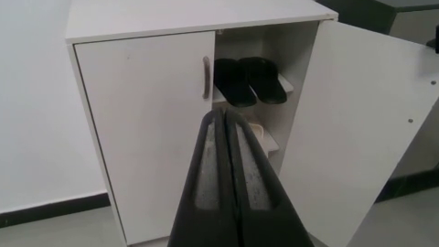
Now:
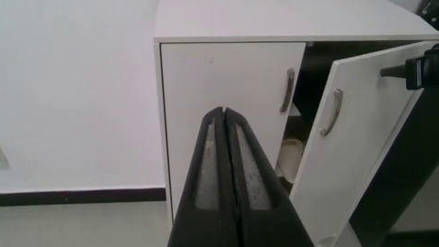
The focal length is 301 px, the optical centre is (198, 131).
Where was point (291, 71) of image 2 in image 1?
[206, 59]
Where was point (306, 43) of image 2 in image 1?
[216, 31]
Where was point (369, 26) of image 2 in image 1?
[270, 12]
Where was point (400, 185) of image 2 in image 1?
hidden
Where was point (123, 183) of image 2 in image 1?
[67, 194]
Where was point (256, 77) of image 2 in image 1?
[175, 68]
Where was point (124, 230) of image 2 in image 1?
[75, 242]
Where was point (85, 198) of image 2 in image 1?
[28, 217]
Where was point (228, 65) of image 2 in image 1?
[145, 59]
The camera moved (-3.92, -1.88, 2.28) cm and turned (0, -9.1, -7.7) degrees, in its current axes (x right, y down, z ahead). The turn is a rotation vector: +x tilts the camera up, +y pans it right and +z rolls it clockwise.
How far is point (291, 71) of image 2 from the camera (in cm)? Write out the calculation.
Same point in image 1: (206, 59)
Lens distortion: small
Corrected for the turn = (206, 59) rotated by (0, 9.1, 7.7) degrees = (264, 63)
Parallax in x = 264 - 291 = -27 px
Pixels from centre = 264 - 198 = 66 px
Depth = (focal length * move right - pixels from centre * move ahead) / parallax = (301 * (-3.92) - 66 * 2.28) / (-27) = (-1179.92 - 150.48) / (-27) = -1330.4 / (-27) = 49.3 cm
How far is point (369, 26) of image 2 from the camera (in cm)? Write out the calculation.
Same point in image 1: (270, 12)
Lens distortion: small
Corrected for the turn = (270, 12) rotated by (0, 9.1, 7.7) degrees = (339, 20)
Parallax in x = 339 - 369 = -30 px
Pixels from centre = 339 - 198 = 141 px
Depth = (focal length * move right - pixels from centre * move ahead) / parallax = (301 * (-3.92) - 141 * 2.28) / (-30) = (-1179.92 - 321.48) / (-30) = -1501.4 / (-30) = 50.0 cm
